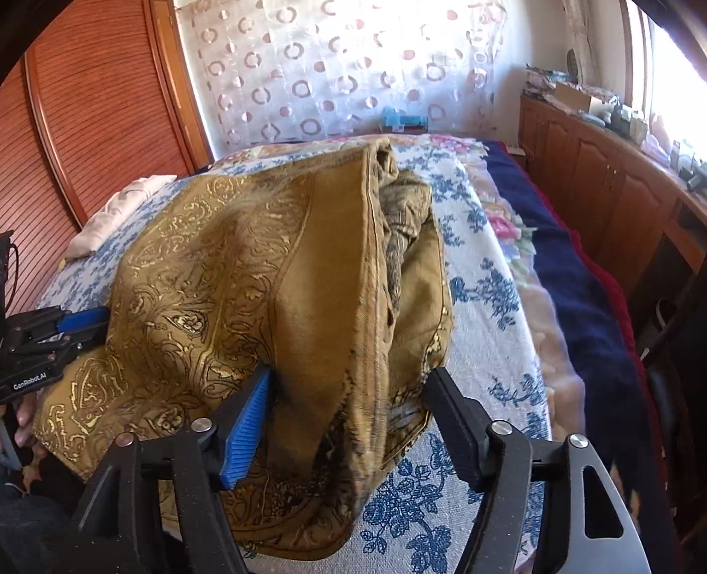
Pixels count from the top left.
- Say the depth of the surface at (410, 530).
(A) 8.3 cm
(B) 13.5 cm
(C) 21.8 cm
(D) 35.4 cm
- (A)
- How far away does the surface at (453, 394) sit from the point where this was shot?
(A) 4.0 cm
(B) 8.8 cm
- (B)
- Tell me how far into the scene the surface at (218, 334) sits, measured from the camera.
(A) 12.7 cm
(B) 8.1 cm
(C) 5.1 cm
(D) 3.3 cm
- (A)
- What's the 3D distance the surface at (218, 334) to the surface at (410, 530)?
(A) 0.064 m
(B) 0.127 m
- (B)
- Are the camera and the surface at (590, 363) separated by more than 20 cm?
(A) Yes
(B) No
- (A)
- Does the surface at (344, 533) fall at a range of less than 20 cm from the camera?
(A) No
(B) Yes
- (B)
